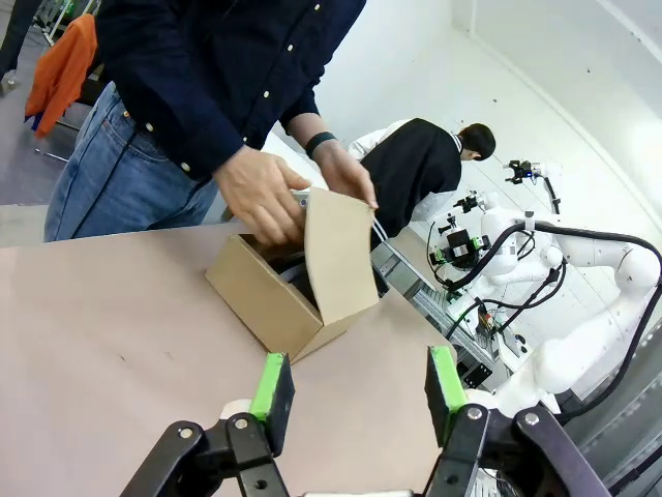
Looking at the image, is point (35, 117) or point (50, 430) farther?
point (35, 117)

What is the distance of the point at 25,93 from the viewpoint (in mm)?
1785

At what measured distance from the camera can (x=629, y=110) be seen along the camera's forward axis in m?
1.845

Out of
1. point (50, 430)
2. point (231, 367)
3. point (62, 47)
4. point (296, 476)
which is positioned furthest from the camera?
point (62, 47)

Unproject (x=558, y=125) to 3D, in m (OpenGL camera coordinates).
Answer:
(2.010, 1.139, -2.774)

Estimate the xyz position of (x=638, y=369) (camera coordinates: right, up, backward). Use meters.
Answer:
(2.287, -0.852, -2.023)

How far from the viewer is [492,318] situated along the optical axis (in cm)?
226.8

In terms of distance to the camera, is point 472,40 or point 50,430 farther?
point 472,40

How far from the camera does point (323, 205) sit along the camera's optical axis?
482 millimetres

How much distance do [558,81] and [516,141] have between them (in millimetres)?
688

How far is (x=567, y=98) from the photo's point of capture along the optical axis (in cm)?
248.4

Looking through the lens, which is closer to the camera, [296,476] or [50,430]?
[50,430]

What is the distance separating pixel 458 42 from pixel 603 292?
104.67 inches

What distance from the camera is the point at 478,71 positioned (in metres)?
2.912

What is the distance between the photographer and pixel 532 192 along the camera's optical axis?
115.79 inches

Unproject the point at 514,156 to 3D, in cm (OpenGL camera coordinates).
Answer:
(160.9, 85.5, -295.5)

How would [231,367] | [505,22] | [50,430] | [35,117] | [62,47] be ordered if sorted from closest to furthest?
[50,430] < [231,367] < [62,47] < [35,117] < [505,22]

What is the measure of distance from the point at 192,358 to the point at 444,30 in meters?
3.372

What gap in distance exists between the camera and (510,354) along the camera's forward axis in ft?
6.566

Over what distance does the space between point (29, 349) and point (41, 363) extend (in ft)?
0.059

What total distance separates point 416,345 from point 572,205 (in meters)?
2.846

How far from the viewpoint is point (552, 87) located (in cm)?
253.5

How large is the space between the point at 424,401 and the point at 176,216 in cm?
60.9
